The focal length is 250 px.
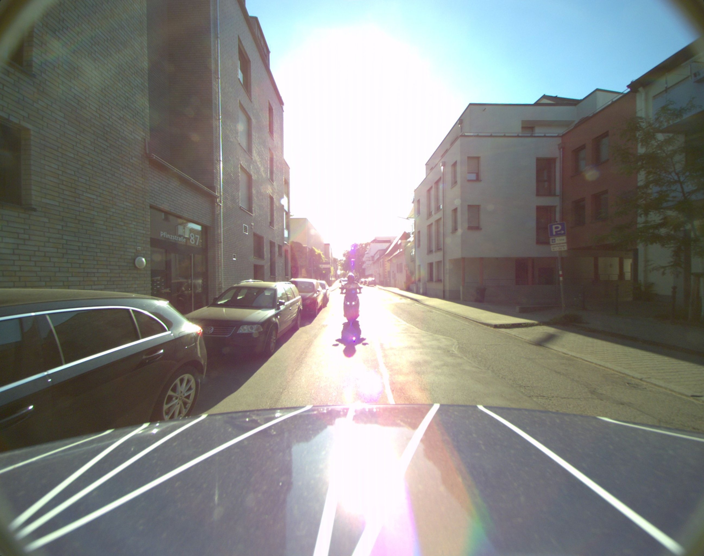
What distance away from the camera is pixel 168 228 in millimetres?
9196

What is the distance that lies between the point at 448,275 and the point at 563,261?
677 centimetres

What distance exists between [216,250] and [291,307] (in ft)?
14.3

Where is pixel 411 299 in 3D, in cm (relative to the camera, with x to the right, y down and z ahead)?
(457, 147, 1961)

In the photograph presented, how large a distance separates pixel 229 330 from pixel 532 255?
16.9 m

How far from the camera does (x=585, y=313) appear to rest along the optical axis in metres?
9.29

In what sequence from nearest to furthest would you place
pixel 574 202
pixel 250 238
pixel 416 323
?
pixel 416 323 < pixel 250 238 < pixel 574 202

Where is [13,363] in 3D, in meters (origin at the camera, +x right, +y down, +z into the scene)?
(-1.99, 0.48, 1.45)

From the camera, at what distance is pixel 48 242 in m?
4.11

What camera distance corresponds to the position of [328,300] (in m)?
17.3

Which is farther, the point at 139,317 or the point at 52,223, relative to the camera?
the point at 52,223

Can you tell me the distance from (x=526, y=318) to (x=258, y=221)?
518 inches

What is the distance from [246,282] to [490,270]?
49.8ft

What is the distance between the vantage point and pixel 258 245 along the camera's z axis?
13.9m

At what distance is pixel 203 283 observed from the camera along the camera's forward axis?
877cm

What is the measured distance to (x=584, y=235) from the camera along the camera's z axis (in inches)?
537

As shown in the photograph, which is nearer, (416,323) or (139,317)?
(139,317)

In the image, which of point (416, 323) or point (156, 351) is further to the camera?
point (416, 323)

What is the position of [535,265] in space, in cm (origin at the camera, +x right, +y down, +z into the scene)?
(1244, -104, 1686)

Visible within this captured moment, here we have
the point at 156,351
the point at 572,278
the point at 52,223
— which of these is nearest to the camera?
the point at 156,351

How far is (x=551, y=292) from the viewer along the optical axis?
1521 centimetres

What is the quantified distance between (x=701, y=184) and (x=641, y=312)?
15.4 ft

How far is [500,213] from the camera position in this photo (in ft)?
48.7
